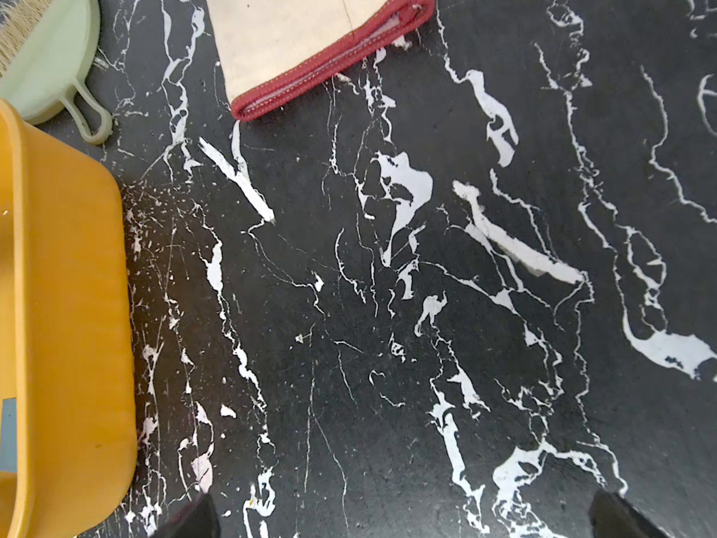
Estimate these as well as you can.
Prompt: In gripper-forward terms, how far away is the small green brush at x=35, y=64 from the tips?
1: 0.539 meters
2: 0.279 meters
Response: 2

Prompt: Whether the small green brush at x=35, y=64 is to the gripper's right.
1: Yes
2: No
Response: 2

